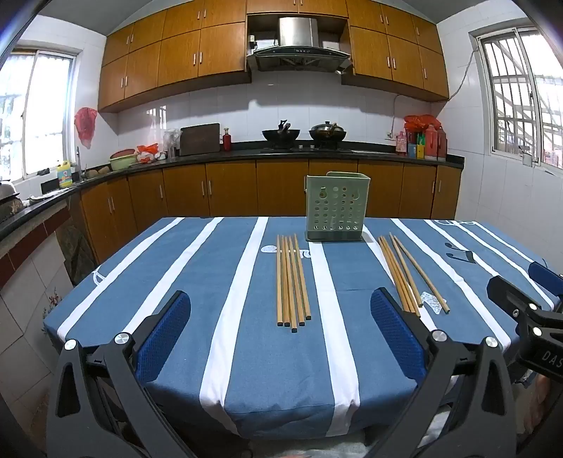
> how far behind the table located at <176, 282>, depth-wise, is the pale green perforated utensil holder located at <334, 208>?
12 cm
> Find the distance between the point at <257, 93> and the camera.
180 cm
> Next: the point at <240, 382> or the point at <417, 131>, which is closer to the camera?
The point at <240, 382>
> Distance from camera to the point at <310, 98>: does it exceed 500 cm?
No
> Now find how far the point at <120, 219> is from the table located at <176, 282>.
157 cm
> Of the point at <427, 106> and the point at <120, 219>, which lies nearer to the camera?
The point at <120, 219>
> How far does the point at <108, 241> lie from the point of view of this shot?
125 cm
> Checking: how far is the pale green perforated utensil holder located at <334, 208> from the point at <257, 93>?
188 cm
